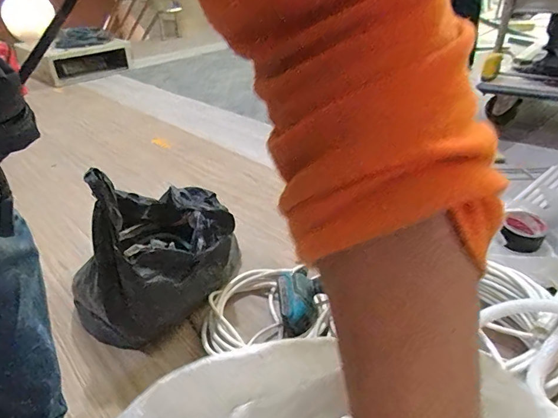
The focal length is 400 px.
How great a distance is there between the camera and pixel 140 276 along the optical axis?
670mm

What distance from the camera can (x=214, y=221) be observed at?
807 mm

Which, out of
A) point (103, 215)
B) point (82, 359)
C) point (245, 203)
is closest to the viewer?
point (103, 215)

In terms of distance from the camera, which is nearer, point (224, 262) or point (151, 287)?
point (151, 287)

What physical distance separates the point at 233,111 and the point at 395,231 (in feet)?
6.011

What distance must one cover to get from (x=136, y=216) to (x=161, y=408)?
27.04 inches

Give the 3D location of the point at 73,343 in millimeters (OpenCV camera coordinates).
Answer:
(-423, 277, 782)

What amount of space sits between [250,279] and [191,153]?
0.898 m

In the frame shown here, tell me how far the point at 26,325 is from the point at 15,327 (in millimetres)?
14

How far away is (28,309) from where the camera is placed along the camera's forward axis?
0.481 meters

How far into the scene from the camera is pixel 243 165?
1.468 meters

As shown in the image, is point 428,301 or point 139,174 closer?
point 428,301

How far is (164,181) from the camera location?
4.770ft

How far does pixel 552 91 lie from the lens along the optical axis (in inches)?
61.85

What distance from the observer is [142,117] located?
1.935m

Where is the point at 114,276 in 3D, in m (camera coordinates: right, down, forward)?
(-0.288, 0.117, 0.672)

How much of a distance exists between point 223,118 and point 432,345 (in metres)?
1.863

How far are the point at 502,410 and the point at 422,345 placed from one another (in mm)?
54

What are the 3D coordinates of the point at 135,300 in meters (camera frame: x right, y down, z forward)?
(-0.252, 0.160, 0.675)

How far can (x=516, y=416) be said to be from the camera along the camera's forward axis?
0.170 meters

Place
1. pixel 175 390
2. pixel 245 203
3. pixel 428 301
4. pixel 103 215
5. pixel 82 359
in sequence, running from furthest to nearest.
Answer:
pixel 245 203
pixel 82 359
pixel 103 215
pixel 175 390
pixel 428 301

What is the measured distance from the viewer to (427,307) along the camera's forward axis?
0.508 ft

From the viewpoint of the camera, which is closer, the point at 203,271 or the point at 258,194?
the point at 203,271
